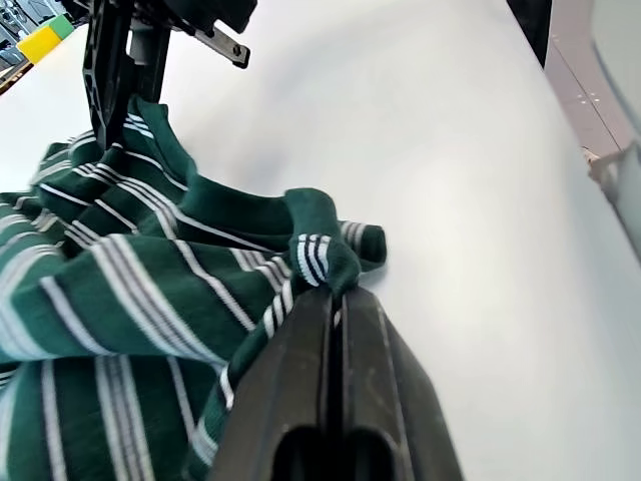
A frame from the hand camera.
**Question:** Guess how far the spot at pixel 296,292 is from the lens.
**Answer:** 0.086 meters.

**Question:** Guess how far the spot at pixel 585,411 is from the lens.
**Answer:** 0.093 meters.

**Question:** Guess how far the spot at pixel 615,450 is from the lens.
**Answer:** 0.086 meters.

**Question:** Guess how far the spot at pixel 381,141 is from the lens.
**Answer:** 0.180 meters.

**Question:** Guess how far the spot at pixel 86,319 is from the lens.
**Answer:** 0.098 meters.

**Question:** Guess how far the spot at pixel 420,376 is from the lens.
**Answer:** 0.061 meters.

